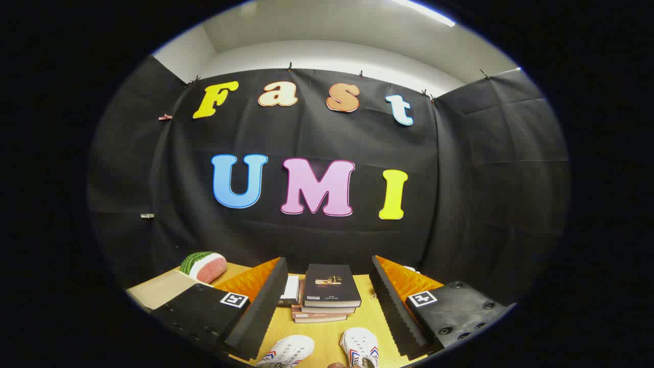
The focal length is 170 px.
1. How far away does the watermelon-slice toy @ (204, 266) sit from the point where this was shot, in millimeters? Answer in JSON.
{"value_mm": 446}
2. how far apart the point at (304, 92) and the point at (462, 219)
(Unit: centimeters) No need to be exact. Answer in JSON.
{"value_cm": 133}
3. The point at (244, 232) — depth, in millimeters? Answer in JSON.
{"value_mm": 801}
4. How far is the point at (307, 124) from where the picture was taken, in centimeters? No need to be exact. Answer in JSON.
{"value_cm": 86}
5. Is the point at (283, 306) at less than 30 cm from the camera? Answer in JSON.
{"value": false}
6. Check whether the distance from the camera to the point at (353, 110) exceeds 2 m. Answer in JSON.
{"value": false}
